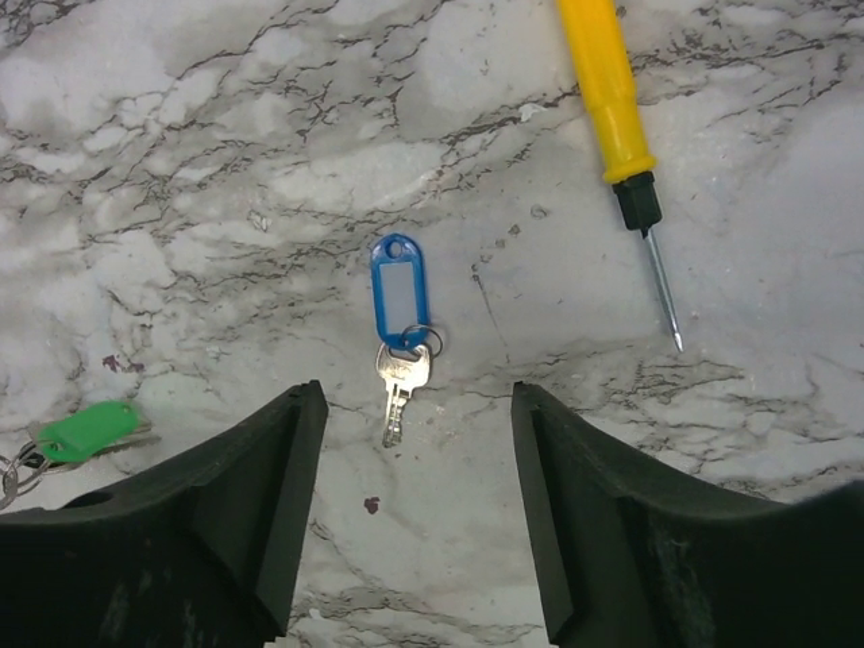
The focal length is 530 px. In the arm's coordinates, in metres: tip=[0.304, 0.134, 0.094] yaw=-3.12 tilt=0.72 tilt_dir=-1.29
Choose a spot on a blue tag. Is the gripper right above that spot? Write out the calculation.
Blue tag: pixel (394, 286)
Going straight down, the gripper lands at: (465, 341)
Error right in the picture ≈ -0.029 m
Error up in the picture ≈ 0.024 m
Picture right, in the arm's axes = (cos(yaw), sin(yaw)) = (cos(-3.12), sin(-3.12)) = (-1.000, -0.022)
Picture up, in the arm's axes = (-sin(yaw), cos(yaw)) = (0.022, -1.000)
Move = error right · picture right + error up · picture up = -0.029 · (-1.000, -0.022) + 0.024 · (0.022, -1.000) = (0.030, -0.023) m
Target = tip + move = (0.304, 0.134) + (0.030, -0.023) = (0.334, 0.111) m
Length of the move = √(0.030² + (-0.023)²) = 0.038 m
Lined up (within 0.02 m)? 0.038 ≥ 0.02, so no
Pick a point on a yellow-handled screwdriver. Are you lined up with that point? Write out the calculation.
Yellow-handled screwdriver: pixel (614, 101)
Going straight down, the gripper lands at: (465, 341)
Error right in the picture ≈ 0.056 m
Error up in the picture ≈ 0.089 m
Picture right, in the arm's axes = (cos(yaw), sin(yaw)) = (cos(-3.12), sin(-3.12)) = (-1.000, -0.022)
Picture up, in the arm's axes = (-sin(yaw), cos(yaw)) = (0.022, -1.000)
Move = error right · picture right + error up · picture up = 0.056 · (-1.000, -0.022) + 0.089 · (0.022, -1.000) = (-0.054, -0.090) m
Target = tip + move = (0.304, 0.134) + (-0.054, -0.090) = (0.250, 0.044) m
Length of the move = √((-0.054)² + (-0.090)²) = 0.105 m
Lined up (within 0.02 m)? 0.105 ≥ 0.02, so no
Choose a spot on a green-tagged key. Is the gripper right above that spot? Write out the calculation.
Green-tagged key: pixel (85, 429)
Going straight down, the gripper lands at: (465, 341)
Error right in the picture ≈ -0.165 m
Error up in the picture ≈ -0.036 m
Picture right, in the arm's axes = (cos(yaw), sin(yaw)) = (cos(-3.12), sin(-3.12)) = (-1.000, -0.022)
Picture up, in the arm's axes = (-sin(yaw), cos(yaw)) = (0.022, -1.000)
Move = error right · picture right + error up · picture up = -0.165 · (-1.000, -0.022) + (-0.036) · (0.022, -1.000) = (0.164, 0.040) m
Target = tip + move = (0.304, 0.134) + (0.164, 0.040) = (0.468, 0.174) m
Length of the move = √(0.164² + 0.040²) = 0.169 m
Lined up (within 0.02 m)? 0.169 ≥ 0.02, so no
